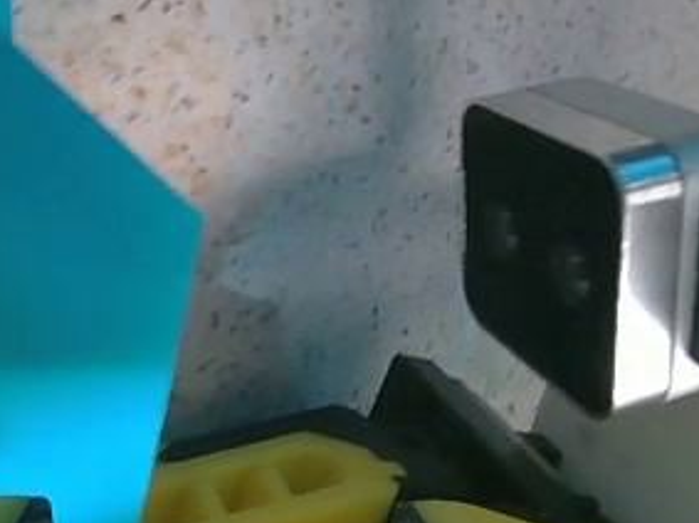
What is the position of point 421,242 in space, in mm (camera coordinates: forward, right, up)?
(230, 16, 5)

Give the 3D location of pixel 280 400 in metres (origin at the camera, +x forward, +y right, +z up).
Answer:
(0.200, -0.015, -0.028)

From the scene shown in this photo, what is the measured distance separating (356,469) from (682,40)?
0.242 metres

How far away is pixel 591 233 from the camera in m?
0.137

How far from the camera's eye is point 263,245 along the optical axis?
181 millimetres

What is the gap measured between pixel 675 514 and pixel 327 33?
0.100m

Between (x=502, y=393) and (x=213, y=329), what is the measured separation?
0.461 feet

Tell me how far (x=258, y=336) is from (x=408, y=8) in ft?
0.243

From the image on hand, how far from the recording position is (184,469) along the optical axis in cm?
15.9

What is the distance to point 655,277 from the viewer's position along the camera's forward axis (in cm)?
13.6

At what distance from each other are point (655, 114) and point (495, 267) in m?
0.034

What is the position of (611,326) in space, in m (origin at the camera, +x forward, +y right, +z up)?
(0.138, 0.035, -0.009)

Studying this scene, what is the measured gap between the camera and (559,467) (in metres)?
0.182

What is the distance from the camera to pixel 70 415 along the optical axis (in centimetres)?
12.6

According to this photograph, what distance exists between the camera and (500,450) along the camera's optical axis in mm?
171

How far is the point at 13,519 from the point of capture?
0.265 ft

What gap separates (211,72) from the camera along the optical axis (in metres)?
0.156

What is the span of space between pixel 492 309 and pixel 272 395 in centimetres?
5.5
